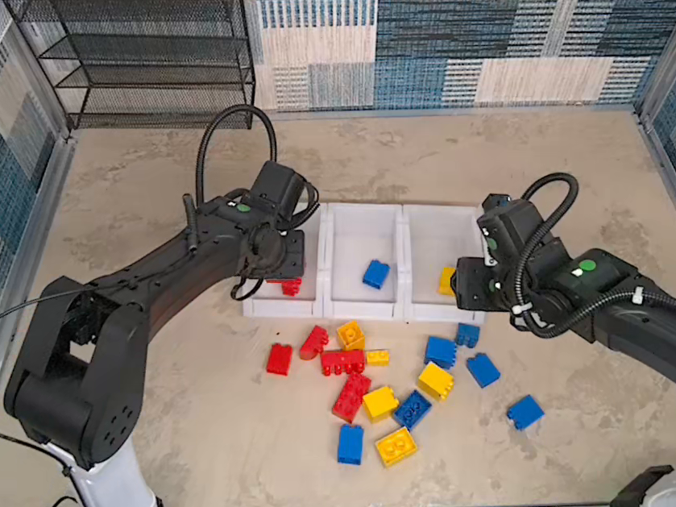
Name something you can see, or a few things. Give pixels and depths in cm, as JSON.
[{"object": "blue lego in bin", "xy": [376, 272], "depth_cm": 99.7}, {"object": "yellow lego brick studs", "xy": [352, 338], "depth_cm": 89.4}, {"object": "long red flat lego", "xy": [354, 360], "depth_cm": 88.0}, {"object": "blue lego brick", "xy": [466, 335], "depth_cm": 90.7}, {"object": "blue lego brick", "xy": [414, 406], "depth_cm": 85.3}, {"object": "yellow lego brick", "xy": [434, 379], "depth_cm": 86.6}]
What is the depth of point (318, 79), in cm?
120.6
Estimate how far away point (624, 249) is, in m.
1.03
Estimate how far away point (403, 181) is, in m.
1.14
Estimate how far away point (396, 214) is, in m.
0.98
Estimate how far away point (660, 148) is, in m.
1.23
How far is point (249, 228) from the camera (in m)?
0.65
